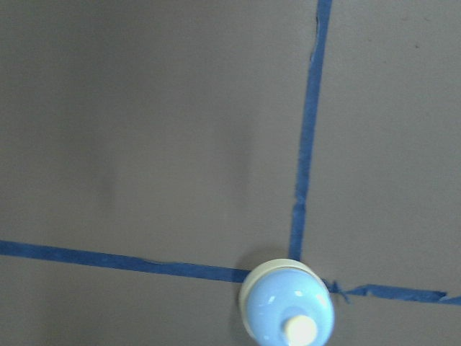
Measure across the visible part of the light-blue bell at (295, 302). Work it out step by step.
Actual size ≈ 6.2 cm
Edges: (239, 302), (330, 302)
Apparent size = 330 - 239 = 91 px
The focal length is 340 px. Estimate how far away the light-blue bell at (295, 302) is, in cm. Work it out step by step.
Distance from the camera = focal length · actual size / apparent size = 340 · 6.2 / 91 = 23.2 cm
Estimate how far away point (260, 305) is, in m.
0.21
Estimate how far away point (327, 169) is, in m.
0.25
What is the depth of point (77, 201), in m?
0.23
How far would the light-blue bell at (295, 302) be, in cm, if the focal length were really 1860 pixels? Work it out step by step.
Distance from the camera = focal length · actual size / apparent size = 1860 · 6.2 / 91 = 126.7 cm
